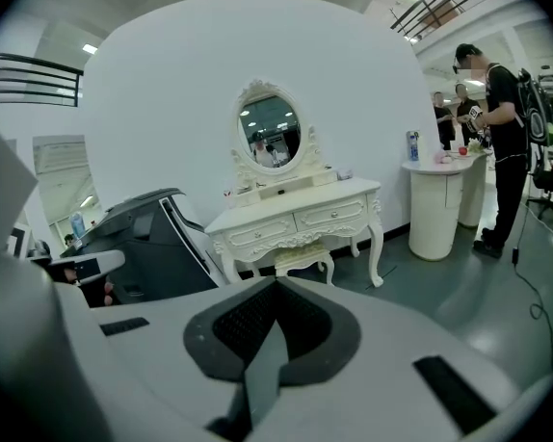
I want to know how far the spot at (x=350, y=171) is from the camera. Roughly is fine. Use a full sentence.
Looking through the camera, the spot at (x=350, y=171) is about 89 centimetres away.
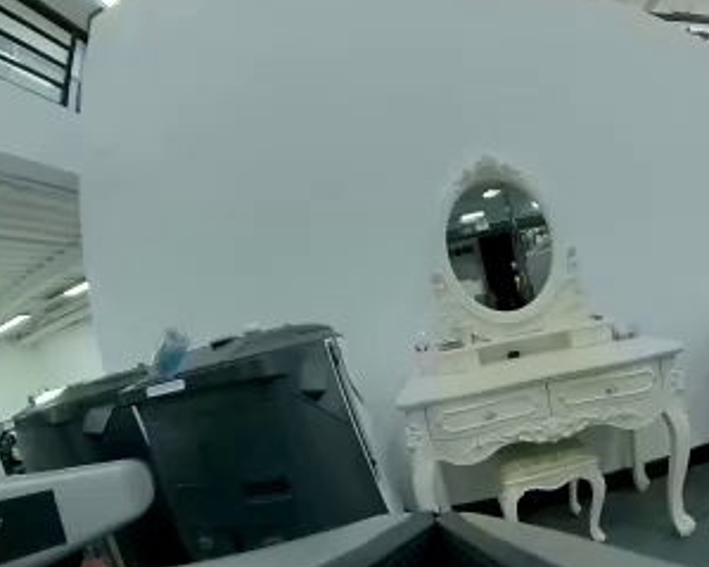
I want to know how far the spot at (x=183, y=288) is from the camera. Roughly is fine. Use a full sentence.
Looking through the camera, the spot at (x=183, y=288) is about 177 centimetres away.
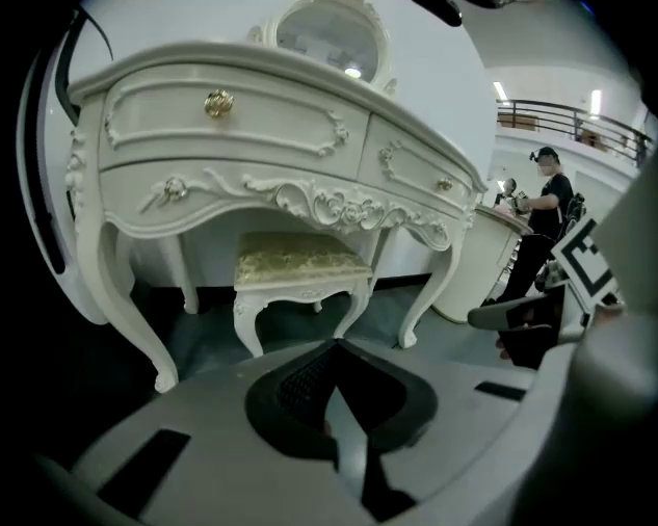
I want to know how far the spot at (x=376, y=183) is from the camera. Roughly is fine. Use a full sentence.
Looking through the camera, the spot at (x=376, y=183) is about 25 centimetres away.
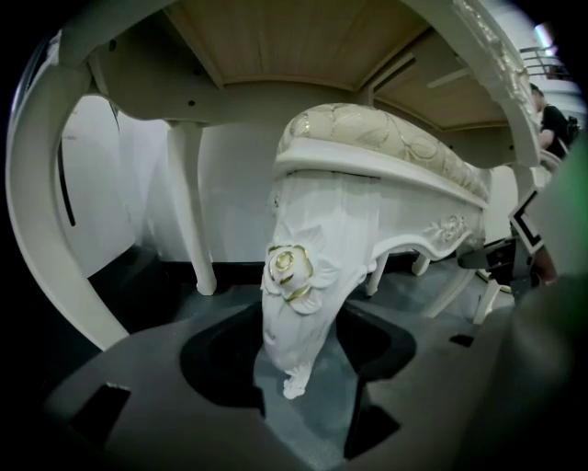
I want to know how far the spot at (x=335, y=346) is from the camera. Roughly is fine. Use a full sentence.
Looking through the camera, the spot at (x=335, y=346) is about 30 centimetres away.
